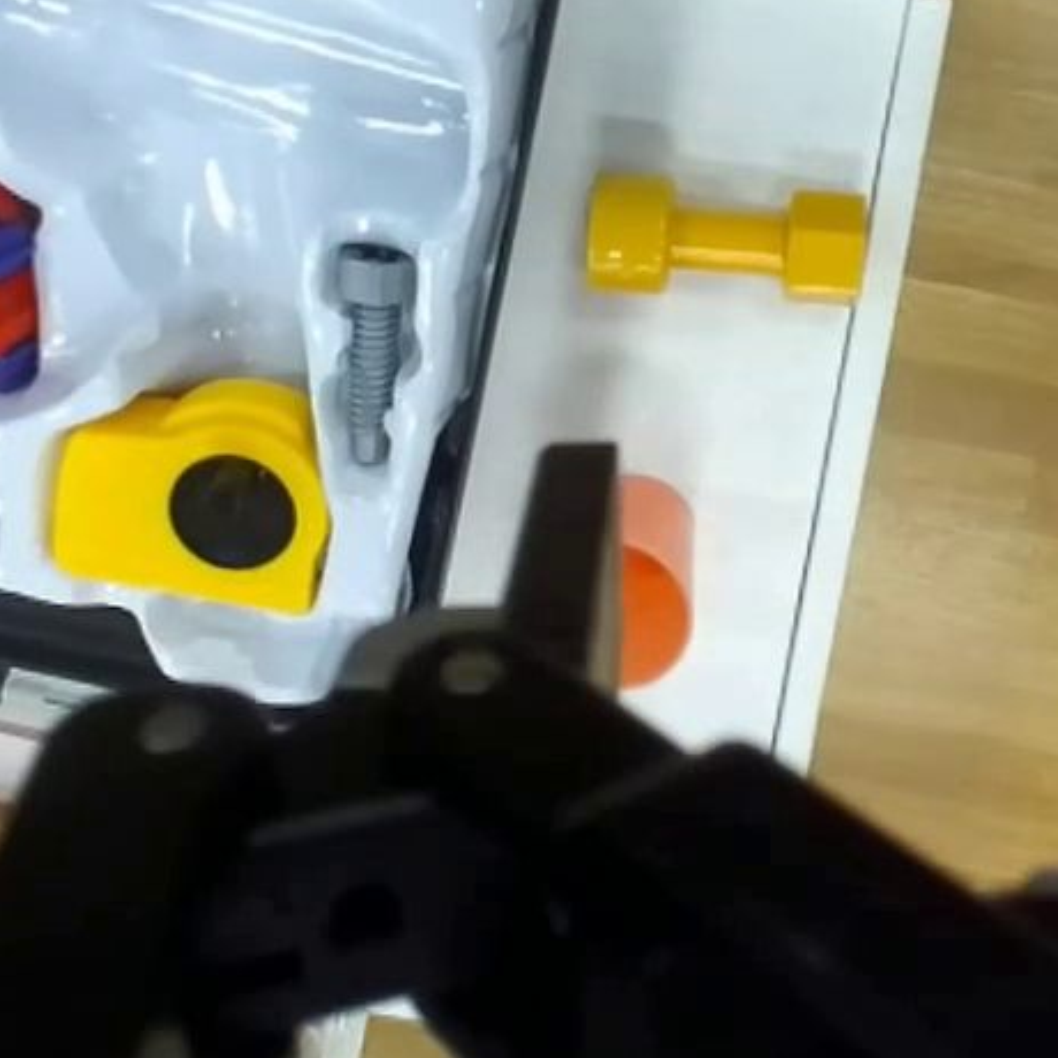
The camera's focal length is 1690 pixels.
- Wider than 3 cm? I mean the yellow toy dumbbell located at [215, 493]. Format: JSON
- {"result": true}
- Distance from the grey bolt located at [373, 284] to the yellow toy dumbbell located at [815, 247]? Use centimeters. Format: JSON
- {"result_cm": 10.4}
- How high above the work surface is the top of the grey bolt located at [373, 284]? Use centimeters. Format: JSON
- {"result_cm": 16.5}
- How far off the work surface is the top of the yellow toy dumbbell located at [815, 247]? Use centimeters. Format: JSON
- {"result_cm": 13.7}
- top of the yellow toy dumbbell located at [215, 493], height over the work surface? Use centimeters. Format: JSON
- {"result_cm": 16.7}
